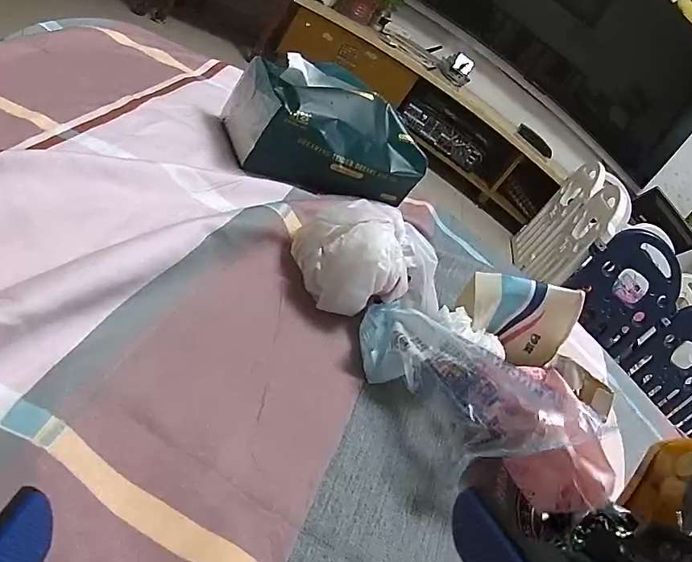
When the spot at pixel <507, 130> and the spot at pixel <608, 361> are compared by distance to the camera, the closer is the spot at pixel <608, 361>.
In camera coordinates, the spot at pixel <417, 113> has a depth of 88.4 inches.
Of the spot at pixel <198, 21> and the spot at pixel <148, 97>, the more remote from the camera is the spot at pixel <198, 21>.
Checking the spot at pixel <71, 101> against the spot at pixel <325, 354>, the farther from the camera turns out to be the spot at pixel <71, 101>.
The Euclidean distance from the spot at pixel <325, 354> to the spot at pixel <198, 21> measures 104.1 inches.
